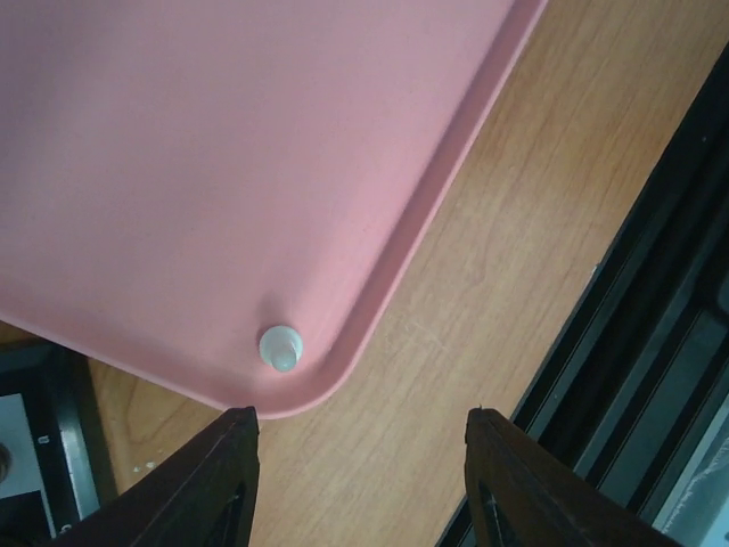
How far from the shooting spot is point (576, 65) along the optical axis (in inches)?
7.16

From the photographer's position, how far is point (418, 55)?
6.52 inches

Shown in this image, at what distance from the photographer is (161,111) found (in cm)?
15.0

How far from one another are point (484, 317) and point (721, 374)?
0.429ft

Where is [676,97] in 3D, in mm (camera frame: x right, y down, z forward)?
(139, -78, 193)

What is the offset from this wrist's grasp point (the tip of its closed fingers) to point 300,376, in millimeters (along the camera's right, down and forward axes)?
(-23, 4, 72)

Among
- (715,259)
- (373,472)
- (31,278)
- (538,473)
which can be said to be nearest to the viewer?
(538,473)

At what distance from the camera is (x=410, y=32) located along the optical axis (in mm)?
164

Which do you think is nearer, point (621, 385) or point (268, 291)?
point (268, 291)

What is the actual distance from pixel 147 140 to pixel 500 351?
158 millimetres

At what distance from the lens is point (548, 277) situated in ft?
0.624

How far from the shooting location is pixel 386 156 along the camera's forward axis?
0.167m

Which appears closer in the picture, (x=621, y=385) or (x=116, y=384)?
(x=116, y=384)

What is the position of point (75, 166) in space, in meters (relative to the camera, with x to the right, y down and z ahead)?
(-0.094, -0.036, 0.147)

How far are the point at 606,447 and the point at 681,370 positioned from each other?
52mm

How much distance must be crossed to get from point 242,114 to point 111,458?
0.432 feet

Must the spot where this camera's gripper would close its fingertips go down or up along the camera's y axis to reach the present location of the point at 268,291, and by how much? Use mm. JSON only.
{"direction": "up", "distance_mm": 29}

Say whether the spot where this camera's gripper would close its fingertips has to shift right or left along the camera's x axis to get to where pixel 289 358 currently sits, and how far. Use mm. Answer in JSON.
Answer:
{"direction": "left", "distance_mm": 26}

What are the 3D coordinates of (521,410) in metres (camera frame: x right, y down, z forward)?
(0.072, 0.060, 0.198)

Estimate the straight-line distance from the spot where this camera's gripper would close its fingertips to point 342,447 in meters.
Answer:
0.091

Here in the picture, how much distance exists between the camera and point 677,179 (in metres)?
0.202

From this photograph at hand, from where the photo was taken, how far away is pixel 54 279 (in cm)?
14.8

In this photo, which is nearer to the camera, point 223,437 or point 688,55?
point 223,437

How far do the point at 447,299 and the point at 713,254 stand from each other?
0.433ft

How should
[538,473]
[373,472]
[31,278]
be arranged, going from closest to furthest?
[538,473] → [31,278] → [373,472]

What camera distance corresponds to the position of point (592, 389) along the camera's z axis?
0.206m

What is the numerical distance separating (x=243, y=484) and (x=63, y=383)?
0.093m
